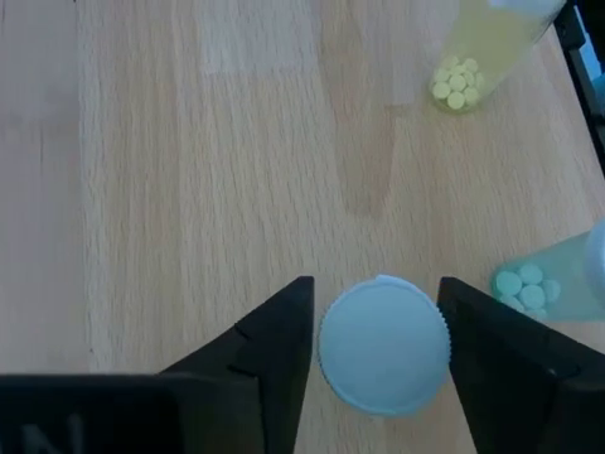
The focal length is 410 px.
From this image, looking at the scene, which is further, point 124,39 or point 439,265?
point 124,39

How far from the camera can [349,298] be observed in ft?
0.264

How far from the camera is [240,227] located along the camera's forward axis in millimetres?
148

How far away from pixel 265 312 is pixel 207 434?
0.134 feet

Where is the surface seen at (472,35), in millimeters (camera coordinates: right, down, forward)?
(54, -61, 125)

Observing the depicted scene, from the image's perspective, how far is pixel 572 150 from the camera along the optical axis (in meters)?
0.152

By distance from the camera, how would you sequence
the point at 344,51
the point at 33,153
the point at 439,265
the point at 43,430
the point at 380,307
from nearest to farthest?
the point at 43,430, the point at 380,307, the point at 439,265, the point at 344,51, the point at 33,153

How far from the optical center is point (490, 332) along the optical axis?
0.245ft

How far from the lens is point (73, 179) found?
0.202m

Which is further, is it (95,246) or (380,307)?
(95,246)

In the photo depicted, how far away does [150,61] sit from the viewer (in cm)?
16.5

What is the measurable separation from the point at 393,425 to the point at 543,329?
0.252 feet

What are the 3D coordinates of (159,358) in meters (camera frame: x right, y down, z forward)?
(-0.047, 0.043, 0.138)

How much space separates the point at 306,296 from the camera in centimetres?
9.4

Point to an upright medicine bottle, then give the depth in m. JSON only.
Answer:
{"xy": [383, 346], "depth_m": 0.077}

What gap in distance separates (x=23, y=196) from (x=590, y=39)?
0.940 ft

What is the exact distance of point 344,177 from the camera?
15.2cm

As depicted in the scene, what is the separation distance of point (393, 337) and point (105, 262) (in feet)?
0.360
